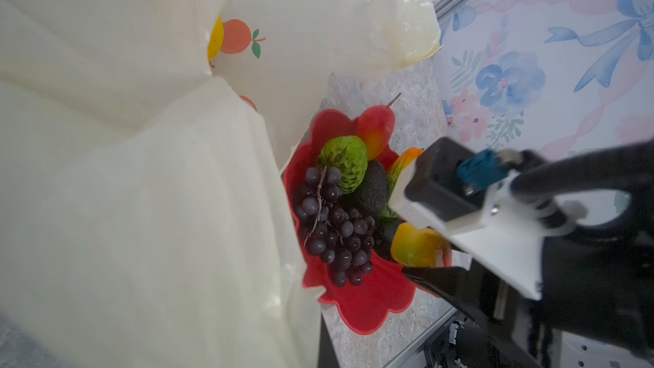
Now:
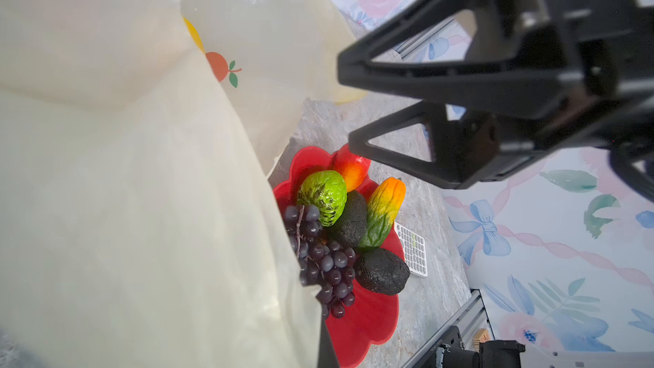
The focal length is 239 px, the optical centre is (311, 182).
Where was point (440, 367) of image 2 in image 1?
[453, 342]
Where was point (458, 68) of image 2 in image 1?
moved
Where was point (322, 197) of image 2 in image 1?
[343, 161]
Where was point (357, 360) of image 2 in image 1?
[374, 327]
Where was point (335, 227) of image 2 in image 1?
[354, 195]
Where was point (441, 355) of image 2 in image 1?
[455, 331]
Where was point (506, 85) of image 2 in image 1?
moved
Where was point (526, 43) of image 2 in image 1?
moved
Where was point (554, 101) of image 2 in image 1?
moved
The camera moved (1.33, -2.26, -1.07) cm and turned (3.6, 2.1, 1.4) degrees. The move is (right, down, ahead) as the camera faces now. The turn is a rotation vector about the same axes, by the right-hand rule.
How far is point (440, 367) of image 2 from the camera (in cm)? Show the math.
In image 1: (453, 342)
Lens distortion: small, but non-square pixels can throw off triangulation
Depth ≈ 43.0 cm
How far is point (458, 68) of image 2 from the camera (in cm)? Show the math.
In image 1: it moved, so can't triangulate
Depth ≈ 9.3 cm
